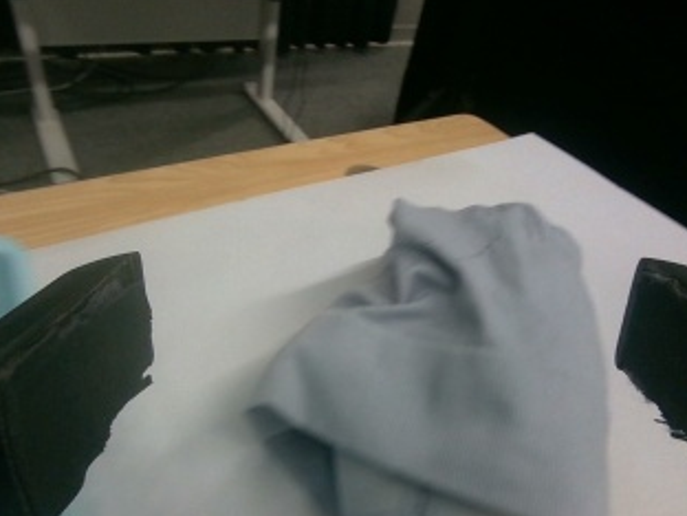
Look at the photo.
**Question:** Compute the depth of the cloth at 456,356 in camera coordinates. Measure in cm.
**Answer:** 19.3 cm

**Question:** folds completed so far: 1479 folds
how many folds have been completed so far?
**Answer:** 1479 folds

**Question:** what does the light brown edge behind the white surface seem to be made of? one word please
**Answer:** wood

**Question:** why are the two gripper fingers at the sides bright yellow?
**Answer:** they aren't yellow, they're black or very dark.

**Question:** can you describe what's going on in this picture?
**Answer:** a crumpled piece of grey-blue fabric is lying on a white surface, with a light brown edge behind it. two dark gripper fingers with ragged edges show at the left and right. in the background there's a grey floor, some pale legs of furniture and dark areas that look like curtains.

